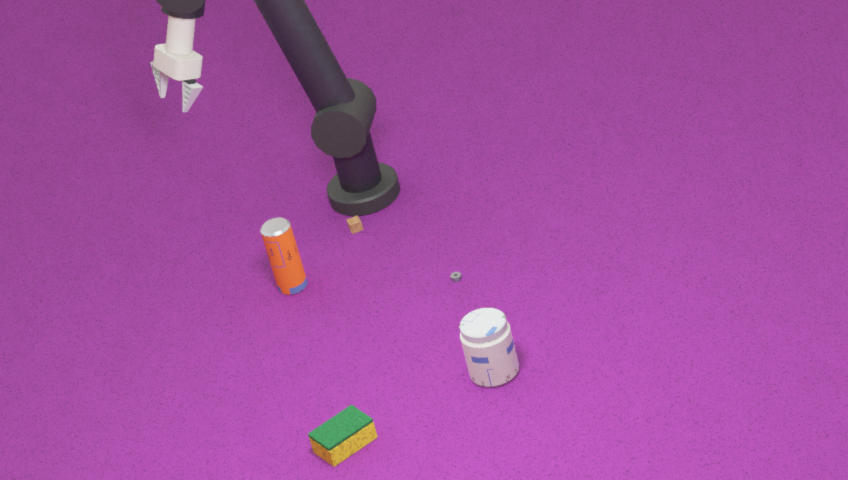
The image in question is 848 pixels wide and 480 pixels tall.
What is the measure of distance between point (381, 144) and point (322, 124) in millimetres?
302

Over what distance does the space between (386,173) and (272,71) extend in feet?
1.898

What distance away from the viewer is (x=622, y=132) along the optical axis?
154.64 inches

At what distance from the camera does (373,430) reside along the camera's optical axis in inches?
131.64

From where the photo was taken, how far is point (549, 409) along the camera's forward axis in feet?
10.910

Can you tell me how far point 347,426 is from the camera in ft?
10.930

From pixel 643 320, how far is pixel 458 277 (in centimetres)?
35.8

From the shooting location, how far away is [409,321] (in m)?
3.589

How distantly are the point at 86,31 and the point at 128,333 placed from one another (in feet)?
3.886

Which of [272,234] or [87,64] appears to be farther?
[87,64]

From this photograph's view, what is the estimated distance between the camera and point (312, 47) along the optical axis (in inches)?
146.60

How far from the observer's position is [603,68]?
4.127 metres

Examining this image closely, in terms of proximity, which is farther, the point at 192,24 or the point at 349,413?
the point at 192,24

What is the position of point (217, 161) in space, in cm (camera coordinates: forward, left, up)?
(414.4, 39.9, 15.2)

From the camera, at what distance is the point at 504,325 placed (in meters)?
3.355

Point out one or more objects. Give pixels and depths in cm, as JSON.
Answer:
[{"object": "sponge", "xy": [342, 435], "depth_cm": 331.6}]

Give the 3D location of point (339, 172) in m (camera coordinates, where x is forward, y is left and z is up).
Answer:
(3.875, 0.153, 0.122)

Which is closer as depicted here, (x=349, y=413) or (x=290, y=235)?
(x=349, y=413)
